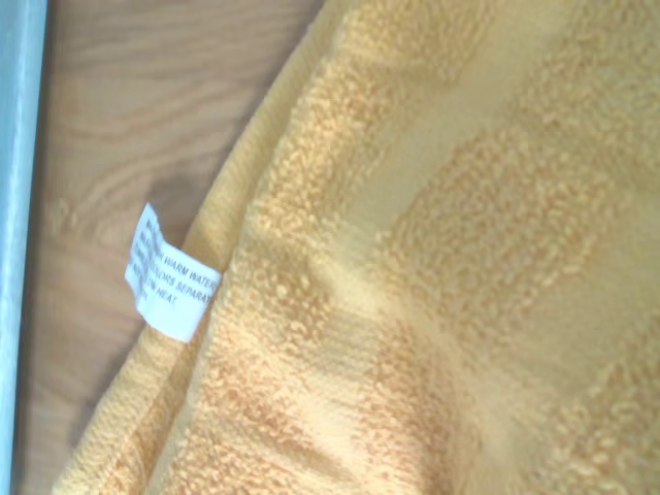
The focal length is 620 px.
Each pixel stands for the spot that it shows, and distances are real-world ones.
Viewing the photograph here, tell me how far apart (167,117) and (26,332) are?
3.22 inches

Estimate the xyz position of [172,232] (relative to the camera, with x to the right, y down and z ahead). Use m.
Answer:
(-0.049, -0.005, 0.182)

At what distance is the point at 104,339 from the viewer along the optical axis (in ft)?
0.62

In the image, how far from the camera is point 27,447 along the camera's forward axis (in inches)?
7.75

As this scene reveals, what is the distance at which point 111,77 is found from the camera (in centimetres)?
18.6

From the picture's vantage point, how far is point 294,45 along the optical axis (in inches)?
6.79

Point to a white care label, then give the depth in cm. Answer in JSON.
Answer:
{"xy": [170, 273], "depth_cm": 16.8}

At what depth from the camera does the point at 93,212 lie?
18.8 cm

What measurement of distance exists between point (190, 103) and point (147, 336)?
0.225 feet

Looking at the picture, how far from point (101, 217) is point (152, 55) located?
0.05m

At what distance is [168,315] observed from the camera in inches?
6.69

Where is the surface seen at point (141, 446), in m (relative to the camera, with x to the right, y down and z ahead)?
(-0.058, 0.057, 0.182)

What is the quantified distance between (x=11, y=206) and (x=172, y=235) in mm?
49

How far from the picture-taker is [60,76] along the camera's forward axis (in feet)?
0.62

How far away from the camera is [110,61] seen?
0.19m
